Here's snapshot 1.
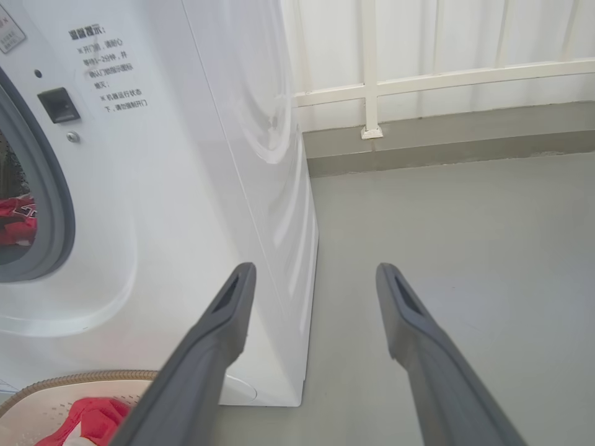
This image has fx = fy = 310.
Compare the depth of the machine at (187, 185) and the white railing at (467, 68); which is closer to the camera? The machine.
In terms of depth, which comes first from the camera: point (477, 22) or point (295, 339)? Point (295, 339).
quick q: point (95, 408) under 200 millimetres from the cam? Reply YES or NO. NO.
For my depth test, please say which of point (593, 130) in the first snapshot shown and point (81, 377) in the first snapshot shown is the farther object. Point (593, 130) in the first snapshot shown.
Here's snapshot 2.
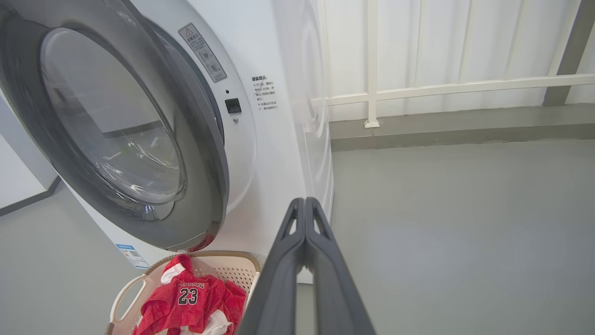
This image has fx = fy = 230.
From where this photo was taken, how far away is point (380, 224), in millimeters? 673 millimetres.
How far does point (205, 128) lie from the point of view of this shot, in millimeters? 238 millimetres.
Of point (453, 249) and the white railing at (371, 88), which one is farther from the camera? The white railing at (371, 88).
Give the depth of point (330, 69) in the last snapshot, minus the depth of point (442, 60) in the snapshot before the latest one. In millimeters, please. 156 millimetres.
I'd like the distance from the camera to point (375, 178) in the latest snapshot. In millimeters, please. 865 millimetres.
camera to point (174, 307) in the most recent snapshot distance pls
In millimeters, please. 399 millimetres.
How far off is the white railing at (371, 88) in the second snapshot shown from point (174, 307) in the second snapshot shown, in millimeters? 995 millimetres.
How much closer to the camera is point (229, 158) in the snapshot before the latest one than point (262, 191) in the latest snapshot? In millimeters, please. 158 millimetres.
